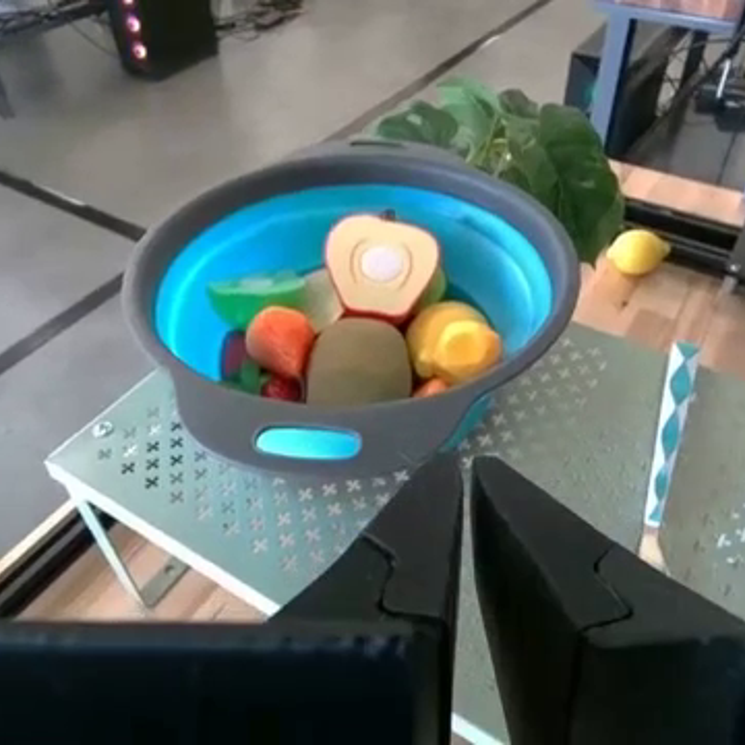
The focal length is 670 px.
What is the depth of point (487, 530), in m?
0.089
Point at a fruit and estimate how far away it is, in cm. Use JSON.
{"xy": [278, 340], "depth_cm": 30.0}
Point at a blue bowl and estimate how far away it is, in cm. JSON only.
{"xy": [251, 228], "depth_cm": 35.3}
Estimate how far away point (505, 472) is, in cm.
9.7
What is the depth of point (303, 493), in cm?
30.5
